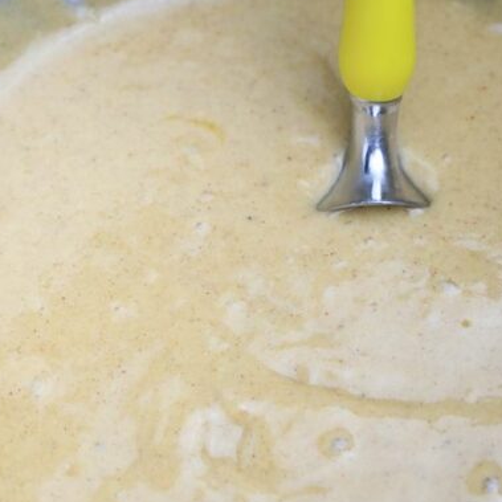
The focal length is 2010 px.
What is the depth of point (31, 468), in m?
0.404
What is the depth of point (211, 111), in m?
0.456
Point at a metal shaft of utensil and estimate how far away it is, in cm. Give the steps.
Position in the image: (372, 163)
Edges: (370, 207), (376, 101)
Span in the image = sqrt((376 - 370)**2 + (207 - 101)**2) = 106 px
Actual span ~ 2.3 cm
Distance = focal length * actual span / span in the image = 2010 * 2.3 / 106 = 43.6 cm
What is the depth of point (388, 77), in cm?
41.8
